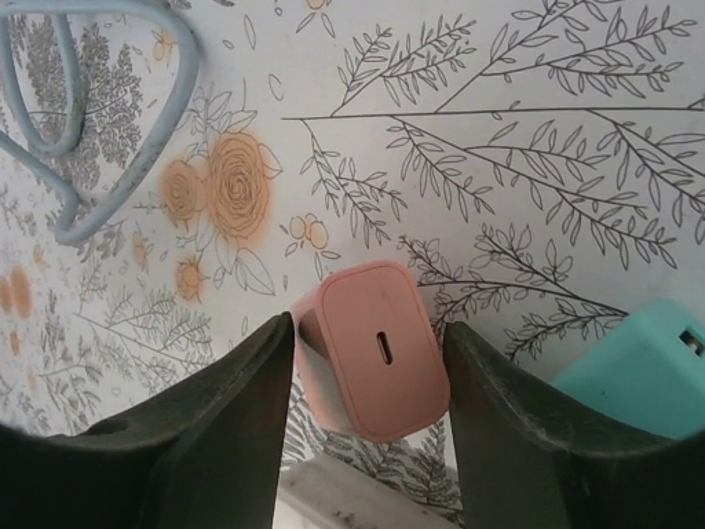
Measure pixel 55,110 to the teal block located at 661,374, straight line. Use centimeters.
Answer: 34.3cm
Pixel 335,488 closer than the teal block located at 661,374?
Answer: Nope
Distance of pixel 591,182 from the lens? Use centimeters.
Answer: 12.3cm
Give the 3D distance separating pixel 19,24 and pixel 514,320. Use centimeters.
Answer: 36.2cm
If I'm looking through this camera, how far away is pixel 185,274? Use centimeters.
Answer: 24.8cm
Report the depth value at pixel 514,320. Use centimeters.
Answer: 14.1cm
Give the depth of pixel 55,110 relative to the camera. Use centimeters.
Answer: 32.3cm
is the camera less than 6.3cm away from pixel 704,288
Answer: Nope
